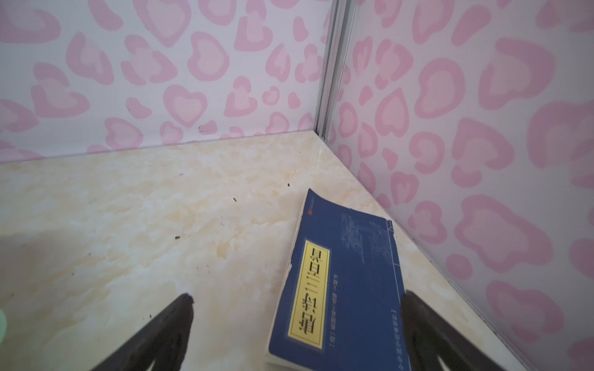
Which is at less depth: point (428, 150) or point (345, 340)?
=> Point (345, 340)
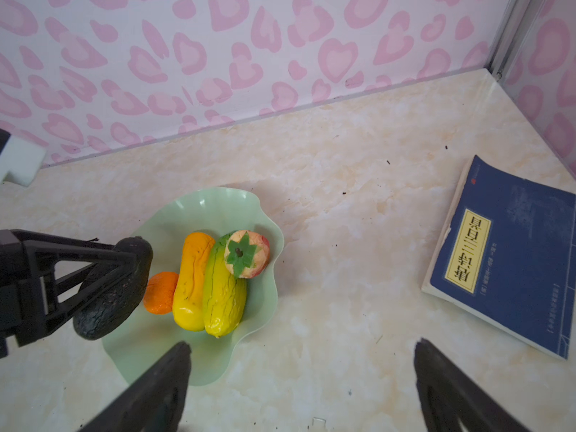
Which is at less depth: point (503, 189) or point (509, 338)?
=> Point (509, 338)
